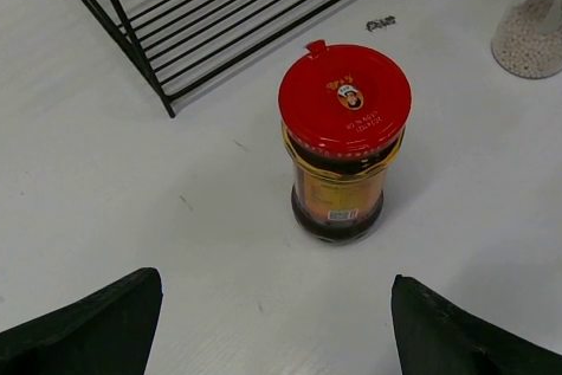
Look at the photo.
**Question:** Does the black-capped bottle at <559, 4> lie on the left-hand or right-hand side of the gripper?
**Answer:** right

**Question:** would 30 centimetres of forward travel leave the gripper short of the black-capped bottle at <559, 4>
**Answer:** no

